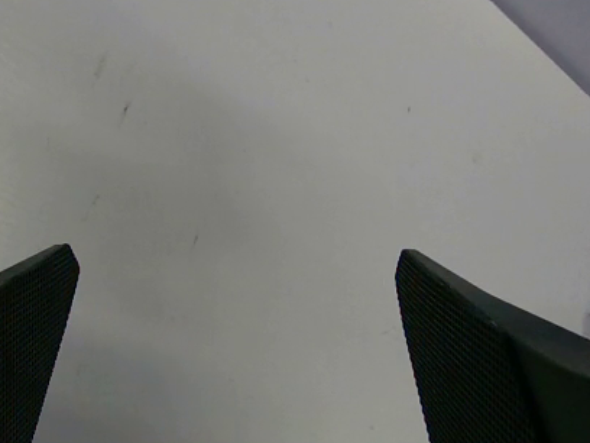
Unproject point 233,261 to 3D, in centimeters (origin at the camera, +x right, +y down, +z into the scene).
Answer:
(-3.8, 2.4, 34.9)

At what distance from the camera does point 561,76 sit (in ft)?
1.803

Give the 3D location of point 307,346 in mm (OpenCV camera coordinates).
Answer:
(8, 81, 377)

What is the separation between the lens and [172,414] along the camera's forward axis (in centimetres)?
32.4

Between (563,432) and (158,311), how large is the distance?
0.897ft

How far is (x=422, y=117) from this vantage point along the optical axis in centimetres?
44.5

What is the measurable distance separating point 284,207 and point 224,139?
60 millimetres

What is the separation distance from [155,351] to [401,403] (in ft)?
0.632

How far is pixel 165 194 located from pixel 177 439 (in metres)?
0.140

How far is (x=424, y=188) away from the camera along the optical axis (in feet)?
1.447

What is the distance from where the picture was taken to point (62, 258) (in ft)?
0.459

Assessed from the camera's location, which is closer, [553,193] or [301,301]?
[301,301]

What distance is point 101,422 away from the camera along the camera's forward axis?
30.2 cm

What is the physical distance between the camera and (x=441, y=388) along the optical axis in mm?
118

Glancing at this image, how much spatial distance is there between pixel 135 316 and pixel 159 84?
5.29 inches

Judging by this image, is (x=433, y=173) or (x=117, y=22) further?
(x=433, y=173)

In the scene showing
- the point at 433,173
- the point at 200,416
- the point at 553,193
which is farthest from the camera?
the point at 553,193

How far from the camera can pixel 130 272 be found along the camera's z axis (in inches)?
12.31

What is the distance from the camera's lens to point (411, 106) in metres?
0.438

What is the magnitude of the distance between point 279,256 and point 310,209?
0.130ft

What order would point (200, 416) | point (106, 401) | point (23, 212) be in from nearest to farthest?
point (23, 212) → point (106, 401) → point (200, 416)

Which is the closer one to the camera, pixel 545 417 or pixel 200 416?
pixel 545 417

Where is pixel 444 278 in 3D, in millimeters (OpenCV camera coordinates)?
(31, 12, 122)
